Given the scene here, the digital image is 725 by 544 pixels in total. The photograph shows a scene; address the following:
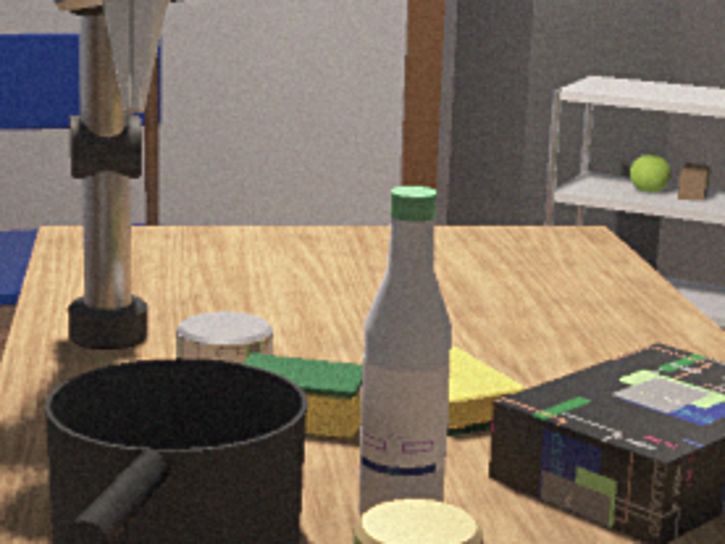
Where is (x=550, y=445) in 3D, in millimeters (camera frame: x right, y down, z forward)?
(134, 124, 1077)

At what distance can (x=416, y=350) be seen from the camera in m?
1.00

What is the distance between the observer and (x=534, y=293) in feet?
5.24

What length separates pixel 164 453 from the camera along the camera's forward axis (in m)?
0.92

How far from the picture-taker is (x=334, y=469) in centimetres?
113.6

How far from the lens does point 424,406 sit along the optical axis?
3.333 feet

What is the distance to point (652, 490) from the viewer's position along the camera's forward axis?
101.8 cm

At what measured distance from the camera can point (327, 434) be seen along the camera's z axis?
1.19m

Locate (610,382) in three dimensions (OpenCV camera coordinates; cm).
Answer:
(19.0, 8.4, 115.4)

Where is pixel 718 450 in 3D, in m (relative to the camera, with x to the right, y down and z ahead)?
(0.248, 0.125, 1.051)

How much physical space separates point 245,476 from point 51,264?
2.505 feet

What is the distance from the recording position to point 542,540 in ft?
3.38

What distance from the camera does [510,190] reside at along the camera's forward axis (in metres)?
2.94
